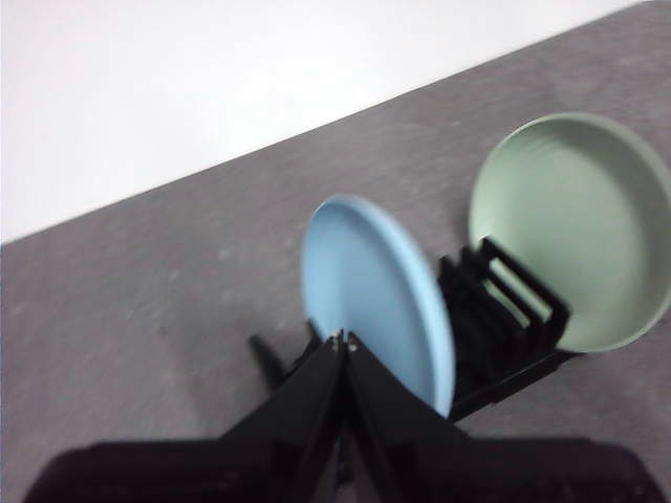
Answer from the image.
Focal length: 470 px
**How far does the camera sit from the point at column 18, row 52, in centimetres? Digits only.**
56.0

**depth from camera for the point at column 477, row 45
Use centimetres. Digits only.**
81.0

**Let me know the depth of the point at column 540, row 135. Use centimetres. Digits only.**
43.2

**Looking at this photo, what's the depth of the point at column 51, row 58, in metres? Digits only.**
0.577

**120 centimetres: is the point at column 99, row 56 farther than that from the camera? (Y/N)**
N

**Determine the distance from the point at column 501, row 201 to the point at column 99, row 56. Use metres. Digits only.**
0.515

